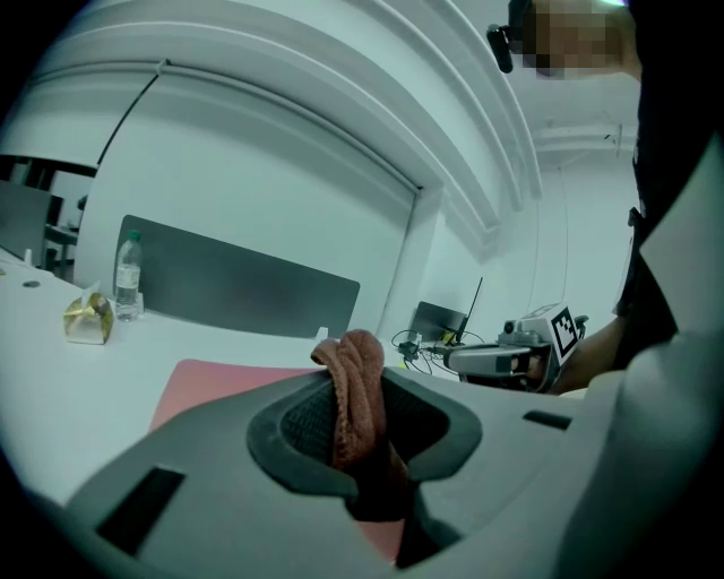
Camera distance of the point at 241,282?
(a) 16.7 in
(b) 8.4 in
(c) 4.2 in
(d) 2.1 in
a

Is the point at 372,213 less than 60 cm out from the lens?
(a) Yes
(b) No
b

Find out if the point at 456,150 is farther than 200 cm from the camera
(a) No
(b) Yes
a

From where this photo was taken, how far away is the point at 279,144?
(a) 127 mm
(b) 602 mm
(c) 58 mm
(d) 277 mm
b

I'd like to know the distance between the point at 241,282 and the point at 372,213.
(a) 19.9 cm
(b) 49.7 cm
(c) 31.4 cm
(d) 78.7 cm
d

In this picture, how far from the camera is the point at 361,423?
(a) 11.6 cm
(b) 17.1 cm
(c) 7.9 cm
c

